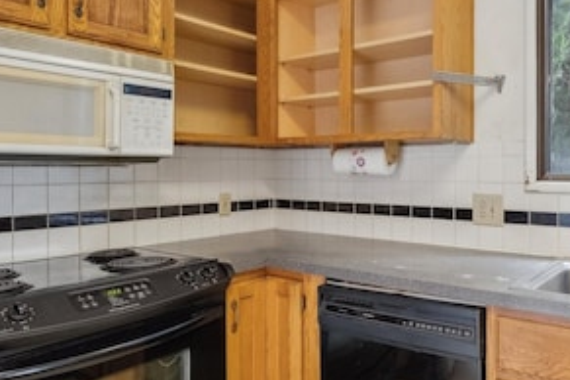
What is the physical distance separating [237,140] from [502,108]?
3.76 feet

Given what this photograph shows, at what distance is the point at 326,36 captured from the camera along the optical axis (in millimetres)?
2646

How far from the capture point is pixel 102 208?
7.50ft

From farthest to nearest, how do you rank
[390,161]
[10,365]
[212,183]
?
[212,183]
[390,161]
[10,365]

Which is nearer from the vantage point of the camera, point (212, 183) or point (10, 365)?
point (10, 365)

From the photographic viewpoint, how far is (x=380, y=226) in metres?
2.44

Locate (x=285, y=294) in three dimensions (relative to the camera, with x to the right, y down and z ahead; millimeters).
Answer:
(17, 406, 2055)

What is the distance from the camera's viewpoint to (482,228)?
2.07 metres

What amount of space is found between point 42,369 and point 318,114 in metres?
1.68

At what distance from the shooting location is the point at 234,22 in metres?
2.65

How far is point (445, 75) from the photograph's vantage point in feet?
6.21

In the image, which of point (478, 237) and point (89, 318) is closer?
point (89, 318)

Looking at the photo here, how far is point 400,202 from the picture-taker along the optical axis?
7.76 feet

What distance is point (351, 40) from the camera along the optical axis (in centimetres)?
218

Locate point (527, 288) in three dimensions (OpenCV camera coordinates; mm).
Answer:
(709, 288, 1421)

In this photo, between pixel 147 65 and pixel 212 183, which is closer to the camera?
pixel 147 65

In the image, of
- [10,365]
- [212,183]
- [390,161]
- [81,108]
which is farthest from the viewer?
[212,183]

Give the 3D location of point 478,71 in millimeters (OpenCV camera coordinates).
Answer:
(817, -497, 2079)

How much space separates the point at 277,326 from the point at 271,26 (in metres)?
1.35

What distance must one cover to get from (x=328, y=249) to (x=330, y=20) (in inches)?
46.7

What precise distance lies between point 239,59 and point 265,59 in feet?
0.84

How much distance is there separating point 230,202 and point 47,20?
119 centimetres

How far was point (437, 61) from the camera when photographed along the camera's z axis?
1.94 m
